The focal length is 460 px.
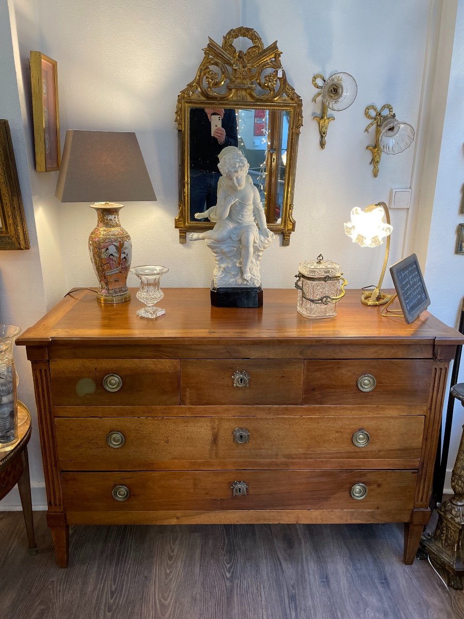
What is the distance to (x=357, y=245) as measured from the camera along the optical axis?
7.05ft

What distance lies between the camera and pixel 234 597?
1699 millimetres

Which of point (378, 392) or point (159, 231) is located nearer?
point (378, 392)

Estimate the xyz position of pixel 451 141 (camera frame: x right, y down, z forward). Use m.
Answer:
(0.92, -0.70, 1.92)

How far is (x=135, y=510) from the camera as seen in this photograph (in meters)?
1.75

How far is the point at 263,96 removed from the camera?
6.23 feet

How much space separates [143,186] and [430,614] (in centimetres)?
187

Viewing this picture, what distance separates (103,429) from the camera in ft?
5.44

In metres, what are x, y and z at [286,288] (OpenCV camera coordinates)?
(0.26, -0.10, 2.20)

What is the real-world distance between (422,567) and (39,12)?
269 centimetres

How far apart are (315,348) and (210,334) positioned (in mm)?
368

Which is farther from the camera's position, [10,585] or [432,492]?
[432,492]

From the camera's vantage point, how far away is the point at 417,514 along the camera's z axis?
1783mm

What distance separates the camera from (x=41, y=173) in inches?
72.6

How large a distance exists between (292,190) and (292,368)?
33.0 inches

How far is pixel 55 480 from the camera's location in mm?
1704

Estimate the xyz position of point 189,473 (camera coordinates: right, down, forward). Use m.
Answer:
(-0.16, 0.61, 1.72)

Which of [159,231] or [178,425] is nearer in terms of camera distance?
[178,425]

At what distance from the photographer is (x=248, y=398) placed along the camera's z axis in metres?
1.64

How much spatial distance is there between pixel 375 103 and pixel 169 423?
5.17ft

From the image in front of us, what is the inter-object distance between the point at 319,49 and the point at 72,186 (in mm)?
1158
